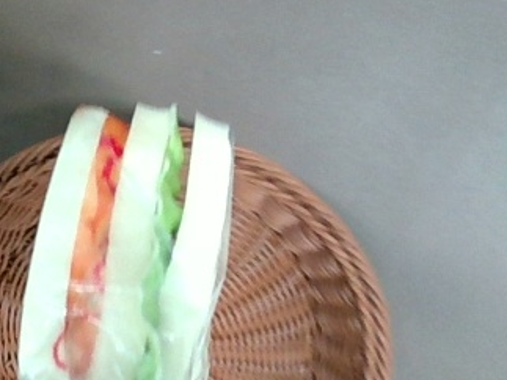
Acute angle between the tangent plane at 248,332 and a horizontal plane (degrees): 4 degrees
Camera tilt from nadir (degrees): 11 degrees
